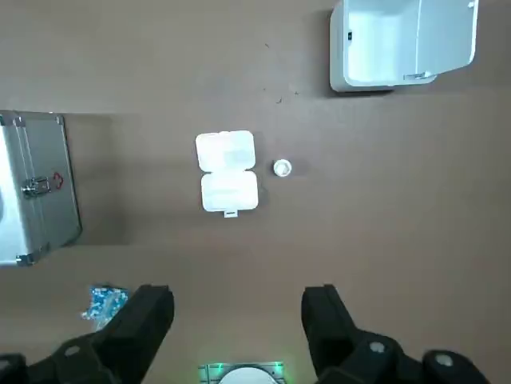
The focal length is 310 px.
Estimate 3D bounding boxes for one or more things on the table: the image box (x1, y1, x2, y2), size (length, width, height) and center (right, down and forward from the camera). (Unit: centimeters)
white open box: [196, 130, 259, 218]; [16.2, 11.0, 2.5]; [-5.3, -3.5, 61.2] cm

